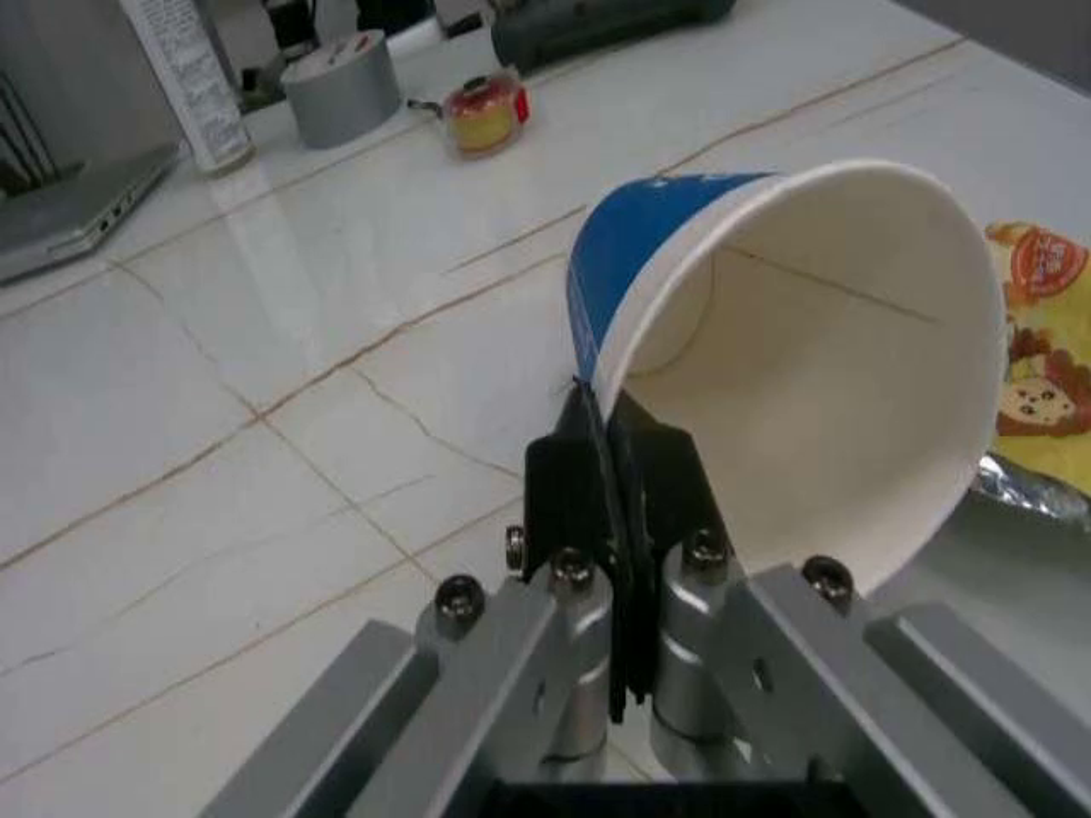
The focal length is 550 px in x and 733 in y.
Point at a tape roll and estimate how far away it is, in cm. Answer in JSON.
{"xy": [340, 86], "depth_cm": 50.3}
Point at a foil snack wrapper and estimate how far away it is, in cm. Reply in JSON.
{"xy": [1037, 409], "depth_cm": 14.6}
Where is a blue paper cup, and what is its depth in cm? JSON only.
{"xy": [776, 360], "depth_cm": 17.8}
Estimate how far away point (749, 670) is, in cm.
7.9
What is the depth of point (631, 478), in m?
0.110
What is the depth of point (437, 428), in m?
0.244
